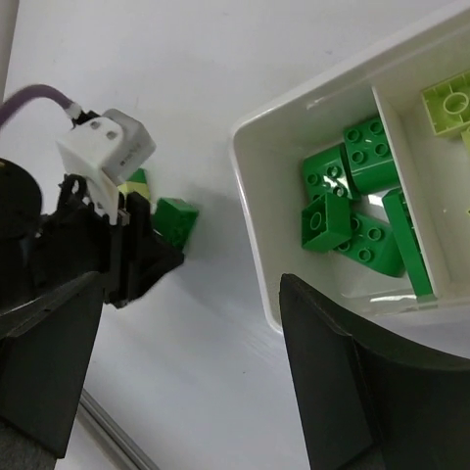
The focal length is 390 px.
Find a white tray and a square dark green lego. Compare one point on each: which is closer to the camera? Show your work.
White tray: pixel (382, 82), depth ≈ 22.3 cm
Square dark green lego: pixel (325, 220), depth ≈ 26.6 cm
Comparison: 22.3 < 26.6
Answer: white tray
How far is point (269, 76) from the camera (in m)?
0.343
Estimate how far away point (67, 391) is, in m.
0.113
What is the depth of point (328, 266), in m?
0.298
